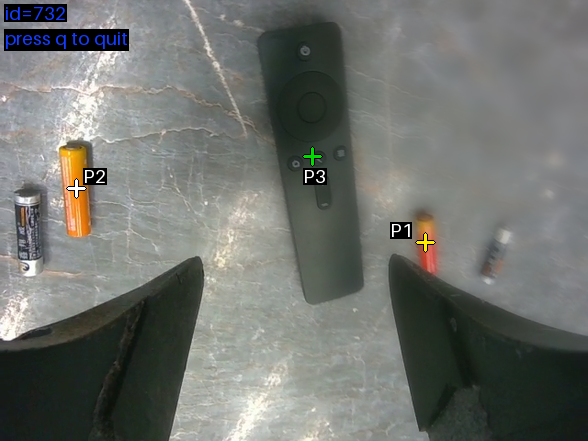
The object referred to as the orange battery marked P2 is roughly 4.4 centimeters long.
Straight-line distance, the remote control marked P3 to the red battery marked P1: 9.8 centimeters.
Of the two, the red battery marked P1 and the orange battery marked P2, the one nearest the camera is the orange battery.
